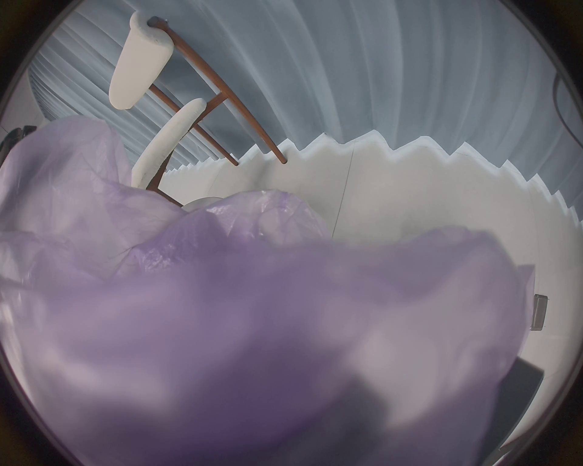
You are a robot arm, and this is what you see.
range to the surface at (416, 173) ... 42.3 cm
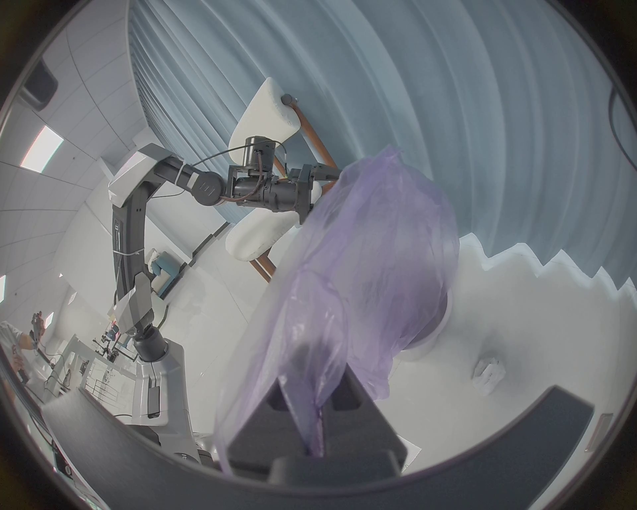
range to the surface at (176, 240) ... 250.6 cm
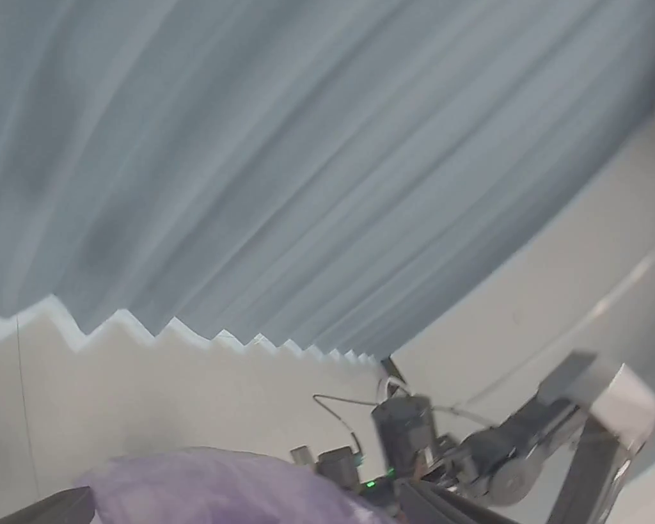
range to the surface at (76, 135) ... 36.8 cm
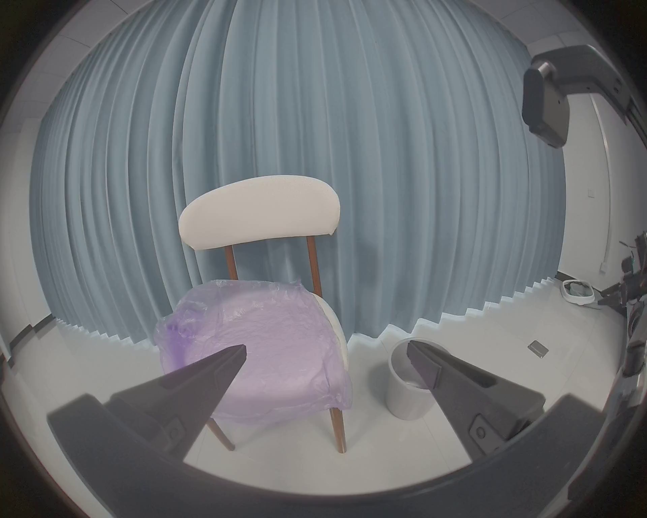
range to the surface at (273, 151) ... 55.1 cm
